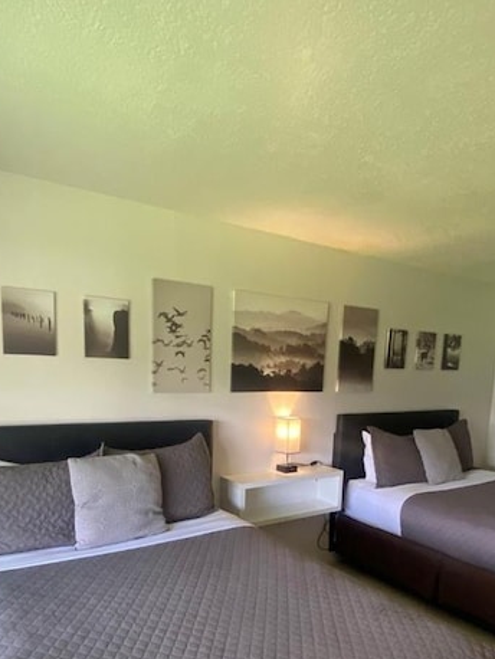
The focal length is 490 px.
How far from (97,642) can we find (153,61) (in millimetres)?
1635

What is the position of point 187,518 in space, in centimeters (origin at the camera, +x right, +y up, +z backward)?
(-31, -100, -240)

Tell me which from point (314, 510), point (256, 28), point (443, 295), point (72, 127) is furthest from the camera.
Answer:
point (443, 295)

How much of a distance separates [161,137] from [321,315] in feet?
5.82

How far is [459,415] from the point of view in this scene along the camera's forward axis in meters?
4.24

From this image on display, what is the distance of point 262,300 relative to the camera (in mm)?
3148

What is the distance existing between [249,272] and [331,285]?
26.3 inches

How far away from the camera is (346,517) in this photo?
3.30m

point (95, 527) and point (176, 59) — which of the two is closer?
point (176, 59)

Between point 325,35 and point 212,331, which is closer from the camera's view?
point 325,35

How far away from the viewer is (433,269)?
13.0 feet

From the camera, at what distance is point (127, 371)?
266 cm

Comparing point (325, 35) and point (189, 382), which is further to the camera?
point (189, 382)

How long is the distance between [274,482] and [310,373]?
2.69ft

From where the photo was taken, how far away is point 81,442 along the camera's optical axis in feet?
7.94

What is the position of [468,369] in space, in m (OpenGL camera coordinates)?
(1.96, -0.40, -4.30)

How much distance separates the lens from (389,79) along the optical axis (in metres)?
1.53

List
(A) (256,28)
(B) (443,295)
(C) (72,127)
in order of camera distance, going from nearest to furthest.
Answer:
(A) (256,28) → (C) (72,127) → (B) (443,295)

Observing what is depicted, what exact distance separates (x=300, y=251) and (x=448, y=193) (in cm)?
113

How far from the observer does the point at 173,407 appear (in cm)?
280

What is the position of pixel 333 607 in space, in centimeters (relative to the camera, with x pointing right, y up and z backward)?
(30, -98, -152)

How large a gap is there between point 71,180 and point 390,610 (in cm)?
232

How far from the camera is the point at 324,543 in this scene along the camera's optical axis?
335 cm
